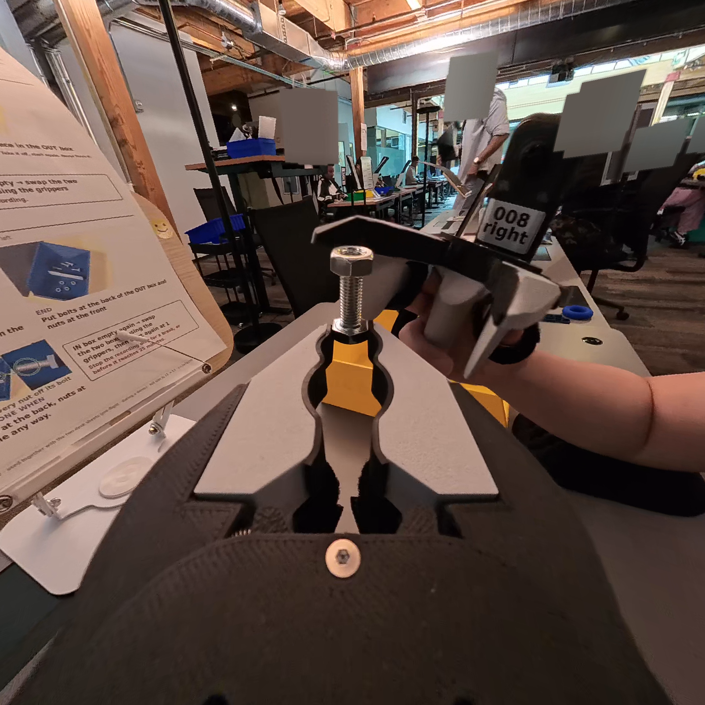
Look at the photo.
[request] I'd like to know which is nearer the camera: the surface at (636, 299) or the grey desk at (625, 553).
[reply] The grey desk at (625, 553).
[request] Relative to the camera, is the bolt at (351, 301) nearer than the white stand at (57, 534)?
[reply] Yes.
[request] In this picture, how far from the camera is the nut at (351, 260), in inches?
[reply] 4.5 in.
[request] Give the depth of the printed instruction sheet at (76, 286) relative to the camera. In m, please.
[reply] 0.285 m.
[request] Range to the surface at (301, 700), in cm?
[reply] 3.7 cm.
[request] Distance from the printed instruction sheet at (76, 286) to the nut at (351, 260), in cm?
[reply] 31.7 cm.
